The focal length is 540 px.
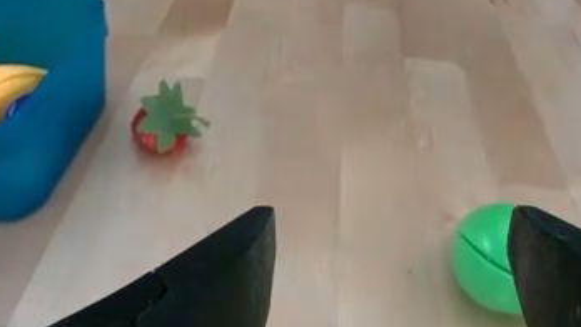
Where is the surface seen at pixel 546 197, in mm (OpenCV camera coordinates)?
(152, 20, 309)

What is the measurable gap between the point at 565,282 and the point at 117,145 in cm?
28.1

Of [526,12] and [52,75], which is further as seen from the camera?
[526,12]

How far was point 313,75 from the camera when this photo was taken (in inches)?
15.07

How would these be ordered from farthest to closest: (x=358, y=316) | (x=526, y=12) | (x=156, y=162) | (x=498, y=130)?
1. (x=526, y=12)
2. (x=498, y=130)
3. (x=156, y=162)
4. (x=358, y=316)

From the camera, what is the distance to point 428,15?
0.461 m

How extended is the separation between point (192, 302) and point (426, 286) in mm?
204

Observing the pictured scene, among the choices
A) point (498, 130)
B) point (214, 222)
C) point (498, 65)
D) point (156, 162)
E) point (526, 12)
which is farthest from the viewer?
point (526, 12)

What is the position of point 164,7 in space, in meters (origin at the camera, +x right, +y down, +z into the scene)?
(-0.100, -0.126, 0.438)

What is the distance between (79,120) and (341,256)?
0.528 feet

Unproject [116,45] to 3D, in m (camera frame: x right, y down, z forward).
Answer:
(-0.124, -0.085, 0.393)

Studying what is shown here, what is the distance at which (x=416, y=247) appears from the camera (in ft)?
0.896

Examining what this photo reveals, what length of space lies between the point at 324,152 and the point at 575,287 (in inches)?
10.00

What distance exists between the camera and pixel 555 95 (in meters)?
0.388

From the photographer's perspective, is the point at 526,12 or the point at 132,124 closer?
the point at 132,124

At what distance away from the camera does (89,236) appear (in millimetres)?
271

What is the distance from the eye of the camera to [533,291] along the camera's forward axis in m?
0.087

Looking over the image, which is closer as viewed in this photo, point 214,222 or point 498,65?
point 214,222

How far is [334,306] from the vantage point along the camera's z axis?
0.243 m

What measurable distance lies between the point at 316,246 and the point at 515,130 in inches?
6.83

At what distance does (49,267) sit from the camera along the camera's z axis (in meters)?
0.257

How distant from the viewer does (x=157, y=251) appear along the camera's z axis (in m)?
0.265

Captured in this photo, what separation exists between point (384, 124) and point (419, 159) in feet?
0.121
